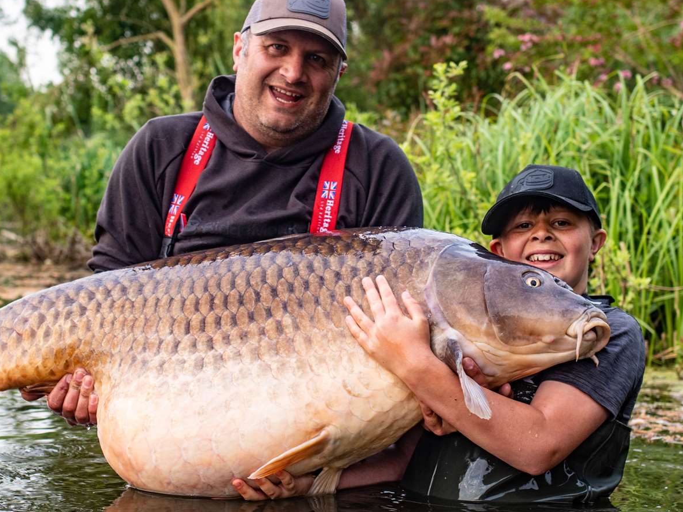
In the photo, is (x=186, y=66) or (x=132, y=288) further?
(x=186, y=66)

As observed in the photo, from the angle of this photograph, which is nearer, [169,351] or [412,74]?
[169,351]

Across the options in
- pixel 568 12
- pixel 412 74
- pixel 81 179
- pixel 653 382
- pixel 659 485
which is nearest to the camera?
pixel 659 485

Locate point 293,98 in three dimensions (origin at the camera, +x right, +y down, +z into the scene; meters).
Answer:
(-0.18, -0.58, 3.38)

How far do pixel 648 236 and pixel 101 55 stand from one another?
7313mm

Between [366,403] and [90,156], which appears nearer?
[366,403]

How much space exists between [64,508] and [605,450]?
5.25 feet

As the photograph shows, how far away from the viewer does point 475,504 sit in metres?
2.81

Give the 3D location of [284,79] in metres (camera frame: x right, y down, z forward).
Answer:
(-0.21, -0.64, 3.35)

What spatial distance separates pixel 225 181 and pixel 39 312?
947 millimetres

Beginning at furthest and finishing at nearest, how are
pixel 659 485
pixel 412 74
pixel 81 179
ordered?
1. pixel 412 74
2. pixel 81 179
3. pixel 659 485

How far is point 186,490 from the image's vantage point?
274cm

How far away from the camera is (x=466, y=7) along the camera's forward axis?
17.5 metres

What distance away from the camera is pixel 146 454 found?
2.69m

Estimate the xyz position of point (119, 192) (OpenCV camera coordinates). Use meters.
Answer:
(-0.85, -0.24, 3.50)

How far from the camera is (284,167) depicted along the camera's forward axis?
3.49 m

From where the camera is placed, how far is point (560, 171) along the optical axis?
311cm

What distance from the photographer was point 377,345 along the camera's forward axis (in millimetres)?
2497

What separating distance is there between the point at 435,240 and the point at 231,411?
768mm

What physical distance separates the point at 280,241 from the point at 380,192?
31.1 inches

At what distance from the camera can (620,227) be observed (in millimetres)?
5404

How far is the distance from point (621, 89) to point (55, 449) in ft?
12.8

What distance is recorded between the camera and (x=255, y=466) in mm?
2641
